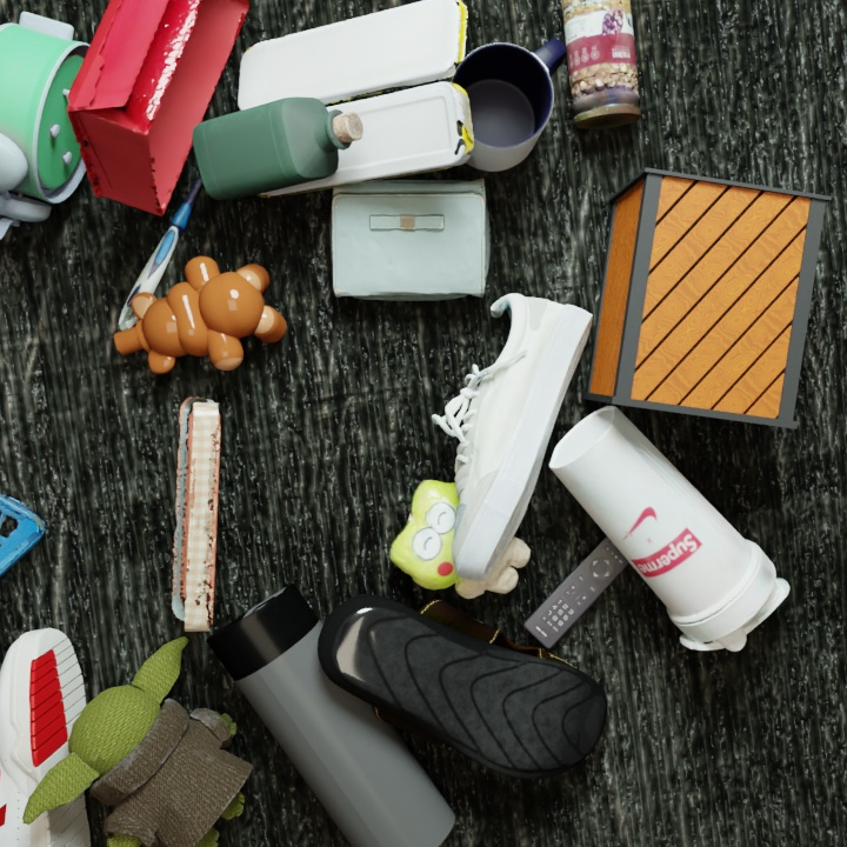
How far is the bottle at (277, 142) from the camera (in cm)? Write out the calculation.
Opposite edges: (196, 164), (362, 124)
Physical size across the view ≈ 12.8 cm
Size in pixels = √((362 − 196)² + (164 − 124)²) = 171 px
Focal length ≈ 1080 px
Distance = focal length × physical size ÷ size in pixels = 1080 × 12.8 ÷ 171 = 80.8 cm
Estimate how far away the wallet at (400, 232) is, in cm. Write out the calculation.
Opposite edges: (331, 239), (490, 239)
Physical size across the view ≈ 13.0 cm
Size in pixels = 490 − 331 = 159 px
Distance = focal length × physical size ÷ size in pixels = 1080 × 13.0 ÷ 159 = 88.3 cm
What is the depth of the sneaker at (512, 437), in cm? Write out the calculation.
Opposite edges: (553, 301), (457, 575)
Physical size across the view ≈ 23.4 cm
Size in pixels = √((553 − 457)² + (575 − 301)²) = 290 px
Distance = focal length × physical size ÷ size in pixels = 1080 × 23.4 ÷ 290 = 87.1 cm
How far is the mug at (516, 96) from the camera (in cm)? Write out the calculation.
Opposite edges: (504, 42), (504, 171)
Physical size across the view ≈ 10.2 cm
Size in pixels = 171 − 42 = 129 px
Distance = focal length × physical size ÷ size in pixels = 1080 × 10.2 ÷ 129 = 85.4 cm
